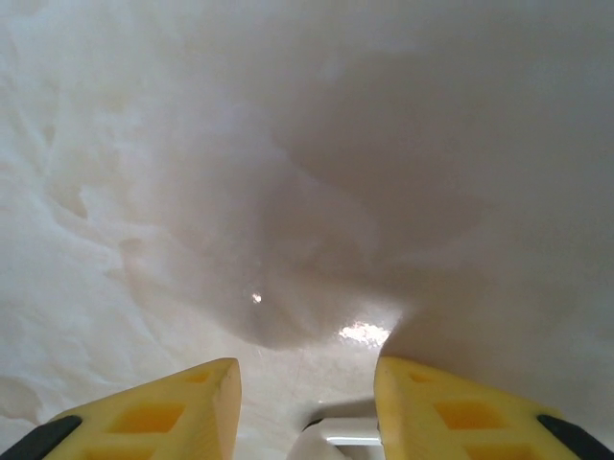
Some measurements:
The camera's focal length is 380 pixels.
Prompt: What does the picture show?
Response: Two yellow gripper fingers reach over a shiny, cream marble-patterned surface, with part of a glossy white object at the bottom edge.

Prompt: If you measured from the camera, would the surface at <17, 287> or the surface at <200, 443> be closer?
Response: The surface at <200, 443>.

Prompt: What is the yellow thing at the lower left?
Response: A gripper finger

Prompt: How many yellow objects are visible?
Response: Two

Prompt: If I'm looking through this camera, how far away is the surface at <198, 116>? No need to be exact. Say it as you would aloud.
Response: Eight centimetres.

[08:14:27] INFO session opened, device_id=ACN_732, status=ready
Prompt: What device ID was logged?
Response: ACN_732

Prompt: Give me the range from the camera to the spot located at <335, 435>. No need to be exact. Say it as you would aloud.
Response: Ten centimetres.

